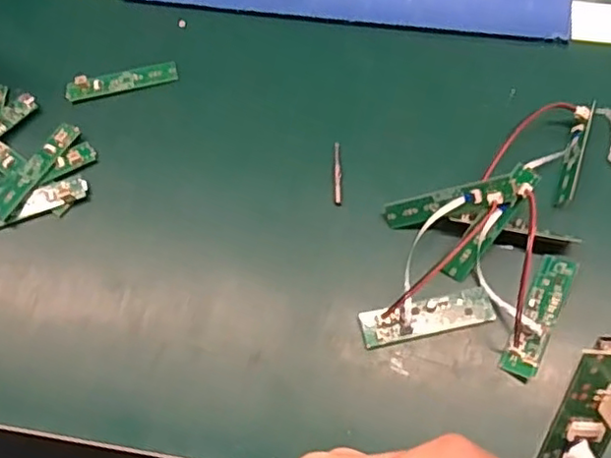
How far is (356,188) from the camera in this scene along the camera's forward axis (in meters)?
0.431

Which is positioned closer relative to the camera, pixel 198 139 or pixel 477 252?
pixel 477 252

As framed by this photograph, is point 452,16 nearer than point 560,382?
No

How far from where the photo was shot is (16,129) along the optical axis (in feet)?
1.497

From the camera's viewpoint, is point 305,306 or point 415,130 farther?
point 415,130

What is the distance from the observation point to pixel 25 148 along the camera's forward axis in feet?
1.479

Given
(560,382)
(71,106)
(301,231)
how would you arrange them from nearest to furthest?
(560,382) < (301,231) < (71,106)

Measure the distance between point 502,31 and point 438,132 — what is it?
0.351ft

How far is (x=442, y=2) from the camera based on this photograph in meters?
0.492

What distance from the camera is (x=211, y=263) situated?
0.416 m

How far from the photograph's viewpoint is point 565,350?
37.4cm

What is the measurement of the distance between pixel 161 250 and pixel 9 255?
0.105m

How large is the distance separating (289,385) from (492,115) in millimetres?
245

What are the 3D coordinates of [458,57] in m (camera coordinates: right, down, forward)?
(0.119, -0.133, 0.470)

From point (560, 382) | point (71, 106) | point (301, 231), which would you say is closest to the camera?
point (560, 382)

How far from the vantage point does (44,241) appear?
0.425 meters

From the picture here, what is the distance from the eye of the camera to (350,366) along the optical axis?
388mm

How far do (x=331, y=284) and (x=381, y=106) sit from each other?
5.55 inches

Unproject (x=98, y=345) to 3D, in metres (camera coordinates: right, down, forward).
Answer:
(-0.131, 0.074, 0.390)

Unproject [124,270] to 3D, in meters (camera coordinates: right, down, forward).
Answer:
(-0.122, 0.028, 0.413)

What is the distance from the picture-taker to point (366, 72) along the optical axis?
0.464 metres

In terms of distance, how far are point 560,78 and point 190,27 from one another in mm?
293

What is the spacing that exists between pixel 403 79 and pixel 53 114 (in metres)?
0.267
